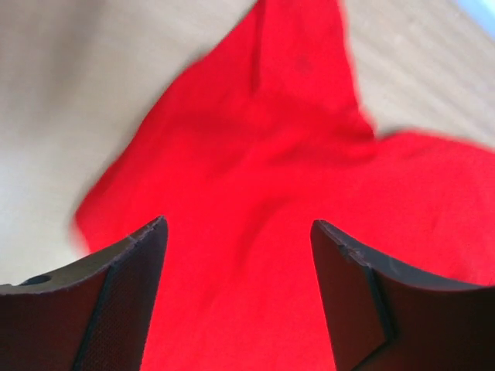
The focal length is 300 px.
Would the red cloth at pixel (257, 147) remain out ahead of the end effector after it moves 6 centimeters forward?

yes

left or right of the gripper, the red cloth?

The answer is right.

